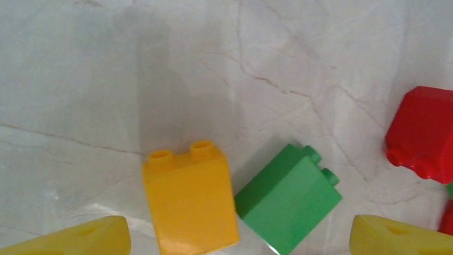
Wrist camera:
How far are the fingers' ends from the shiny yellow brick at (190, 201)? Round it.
1in.
